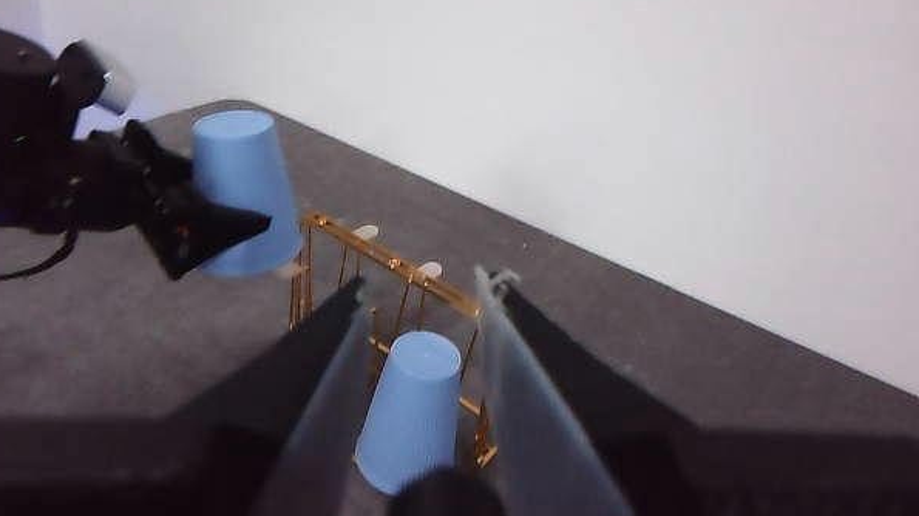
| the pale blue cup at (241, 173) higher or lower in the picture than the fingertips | higher |
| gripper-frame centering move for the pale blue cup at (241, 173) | left: 12 centimetres, then down: 10 centimetres |
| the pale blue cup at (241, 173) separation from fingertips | 34 centimetres |
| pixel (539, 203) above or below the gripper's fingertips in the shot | above |
